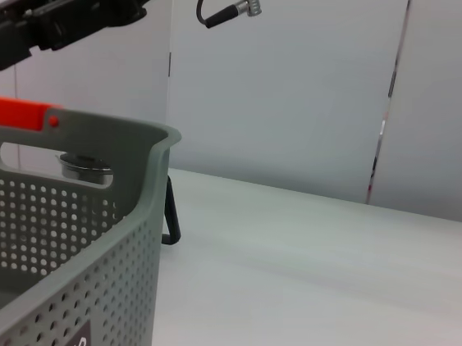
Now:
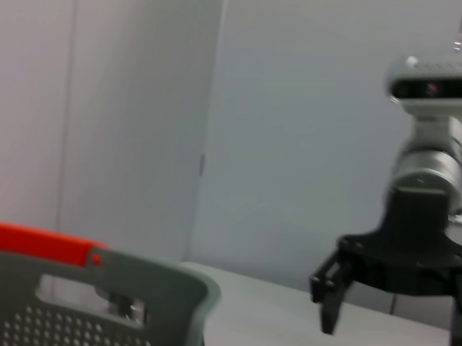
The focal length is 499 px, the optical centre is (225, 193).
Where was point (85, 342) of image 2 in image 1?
[52, 209]
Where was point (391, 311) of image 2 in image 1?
[367, 201]
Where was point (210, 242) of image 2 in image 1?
[185, 147]
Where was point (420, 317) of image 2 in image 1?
[396, 204]
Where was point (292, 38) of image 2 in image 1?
out of view
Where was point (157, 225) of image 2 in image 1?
hidden
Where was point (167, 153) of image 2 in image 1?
[132, 49]
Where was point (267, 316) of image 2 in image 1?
[244, 207]
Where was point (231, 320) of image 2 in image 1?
[209, 211]
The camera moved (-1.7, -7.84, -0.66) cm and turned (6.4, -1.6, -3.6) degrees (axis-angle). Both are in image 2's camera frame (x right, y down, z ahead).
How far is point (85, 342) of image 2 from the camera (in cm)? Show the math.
In image 1: (52, 209)
Lens distortion: small
Without the rotation = (52, 209) rotated by (-6.4, 1.6, 3.6) degrees = (64, 254)
Disparity in y = 254 − 342 = -88 px
Pixels from centre = 254 − 193 = 61 px
Depth = (focal length × move down − pixels from centre × move ahead) ÷ disparity = (499 × (-7.84) − 61 × (-0.66)) ÷ (-88) = (-3912.16 − (-40.26)) ÷ (-88) = -3871.9 ÷ (-88) = 44.0 cm
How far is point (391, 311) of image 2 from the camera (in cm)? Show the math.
In image 1: (367, 201)
Lens distortion: small
Without the rotation = (367, 201) rotated by (-6.4, 1.6, 3.6) degrees = (381, 267)
Disparity in y = 267 − 311 = -44 px
Pixels from centre = 267 − 193 = 74 px
Depth = (focal length × move down − pixels from centre × move ahead) ÷ disparity = (499 × (-7.84) − 74 × (-0.66)) ÷ (-44) = (-3912.16 − (-48.84)) ÷ (-44) = -3863.32 ÷ (-44) = 87.8 cm
